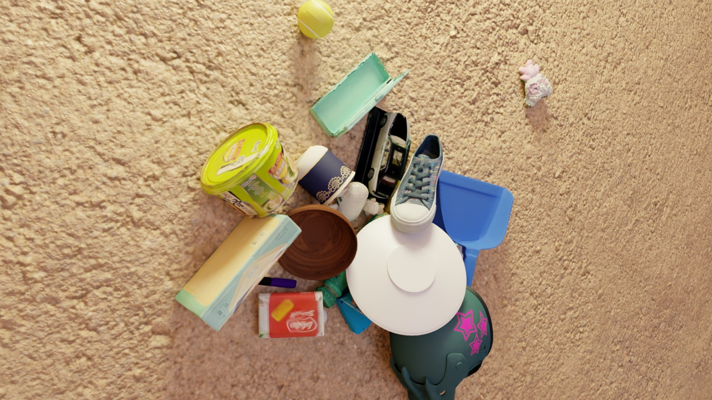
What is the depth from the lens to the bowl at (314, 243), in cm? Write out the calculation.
Edge pixels: (280, 257), (354, 257)
True span across the view ~ 13.3 cm
Span in the image = 354 - 280 = 74 px
Focal length ~ 510 px
Depth = focal length * true span / span in the image = 510 * 13.3 / 74 = 91.7 cm
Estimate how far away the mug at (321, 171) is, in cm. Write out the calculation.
Edge pixels: (301, 155), (341, 192)
True span across the view ~ 9.7 cm
Span in the image = sqrt((341 - 301)**2 + (192 - 155)**2) = 54 px
Depth = focal length * true span / span in the image = 510 * 9.7 / 54 = 91.6 cm
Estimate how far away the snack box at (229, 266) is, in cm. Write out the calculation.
Edge pixels: (285, 215), (198, 317)
True span across the view ~ 21.1 cm
Span in the image = sqrt((285 - 198)**2 + (317 - 215)**2) = 134 px
Depth = focal length * true span / span in the image = 510 * 21.1 / 134 = 80.3 cm
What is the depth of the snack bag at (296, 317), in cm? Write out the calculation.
Edge pixels: (258, 315), (326, 315)
True span across the view ~ 11.8 cm
Span in the image = 326 - 258 = 68 px
Depth = focal length * true span / span in the image = 510 * 11.8 / 68 = 88.5 cm
